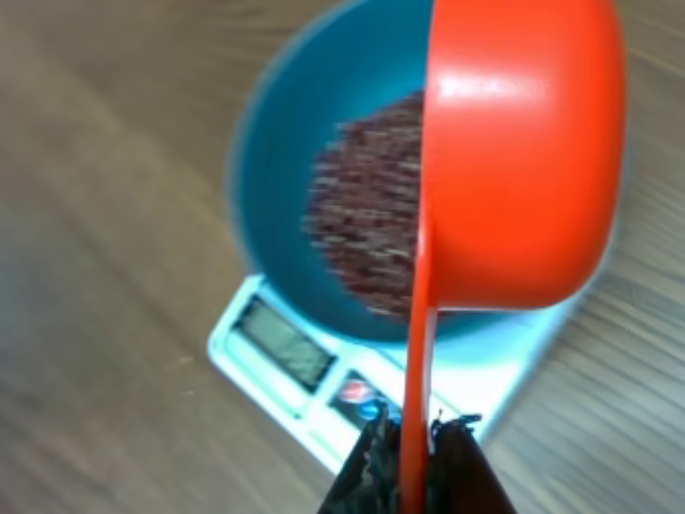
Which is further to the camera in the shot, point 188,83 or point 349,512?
point 188,83

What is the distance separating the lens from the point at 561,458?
30.7 centimetres

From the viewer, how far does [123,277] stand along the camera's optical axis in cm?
44.0

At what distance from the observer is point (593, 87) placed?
0.295 feet

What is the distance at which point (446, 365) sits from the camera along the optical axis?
1.041 feet

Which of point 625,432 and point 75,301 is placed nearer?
point 625,432

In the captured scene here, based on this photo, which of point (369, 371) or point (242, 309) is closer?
point (369, 371)

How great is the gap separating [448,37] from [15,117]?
20.08 inches

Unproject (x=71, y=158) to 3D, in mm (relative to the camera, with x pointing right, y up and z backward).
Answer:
(-190, 71, -490)

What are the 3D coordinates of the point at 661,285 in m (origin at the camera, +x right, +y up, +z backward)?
(0.160, -0.015, -0.309)

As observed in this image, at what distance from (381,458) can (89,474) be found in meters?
0.373

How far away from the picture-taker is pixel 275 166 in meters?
0.317

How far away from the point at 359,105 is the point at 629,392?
198mm

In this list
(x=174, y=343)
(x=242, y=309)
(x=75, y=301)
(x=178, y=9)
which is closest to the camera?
(x=242, y=309)

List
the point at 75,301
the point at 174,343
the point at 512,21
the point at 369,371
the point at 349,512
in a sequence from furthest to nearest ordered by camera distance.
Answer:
the point at 75,301
the point at 174,343
the point at 369,371
the point at 512,21
the point at 349,512

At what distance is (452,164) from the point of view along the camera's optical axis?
92 mm

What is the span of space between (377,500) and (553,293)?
0.153 ft

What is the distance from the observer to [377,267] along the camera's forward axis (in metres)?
0.308

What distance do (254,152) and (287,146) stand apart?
21 mm

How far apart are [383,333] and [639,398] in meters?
0.132

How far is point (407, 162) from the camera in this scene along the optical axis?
31.8 cm

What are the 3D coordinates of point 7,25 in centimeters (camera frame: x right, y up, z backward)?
(-27.3, 19.2, -56.4)

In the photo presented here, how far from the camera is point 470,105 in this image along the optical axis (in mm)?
91
